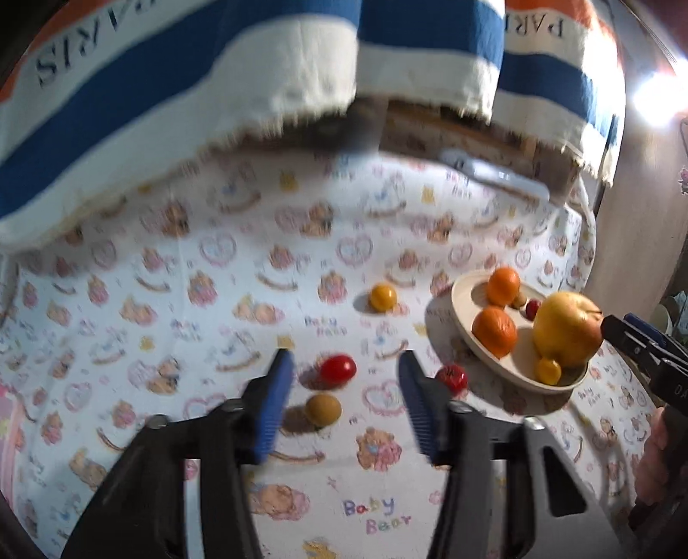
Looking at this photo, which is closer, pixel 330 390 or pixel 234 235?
pixel 330 390

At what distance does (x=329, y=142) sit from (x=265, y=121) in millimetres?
138

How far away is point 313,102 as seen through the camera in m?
0.091

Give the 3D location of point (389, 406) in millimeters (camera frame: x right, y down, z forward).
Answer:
(35, 88, 178)

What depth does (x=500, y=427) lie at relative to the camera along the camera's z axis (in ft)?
0.216

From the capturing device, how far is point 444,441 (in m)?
0.064

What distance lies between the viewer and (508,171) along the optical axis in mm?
242

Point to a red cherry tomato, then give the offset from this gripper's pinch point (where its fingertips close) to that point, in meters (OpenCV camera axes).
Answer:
(339, 369), offset (-0.002, 0.024, 0.053)

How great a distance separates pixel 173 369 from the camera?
17.3cm

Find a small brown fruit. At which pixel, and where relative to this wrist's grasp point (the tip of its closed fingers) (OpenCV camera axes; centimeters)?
(324, 410), offset (-1.1, 4.2, 2.2)

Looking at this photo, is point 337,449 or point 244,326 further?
point 244,326

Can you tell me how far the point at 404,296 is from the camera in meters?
0.289

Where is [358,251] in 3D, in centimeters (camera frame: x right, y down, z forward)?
(1.6, -3.5, 25.9)

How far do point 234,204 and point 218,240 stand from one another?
0.128ft

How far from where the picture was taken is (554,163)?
278mm

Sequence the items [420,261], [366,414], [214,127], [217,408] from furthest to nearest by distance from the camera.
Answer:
[420,261]
[366,414]
[214,127]
[217,408]

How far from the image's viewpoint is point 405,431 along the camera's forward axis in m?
0.161

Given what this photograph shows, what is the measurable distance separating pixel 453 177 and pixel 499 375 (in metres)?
0.200

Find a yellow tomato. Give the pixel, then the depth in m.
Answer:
[383,298], 0.258 m

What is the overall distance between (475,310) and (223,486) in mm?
303
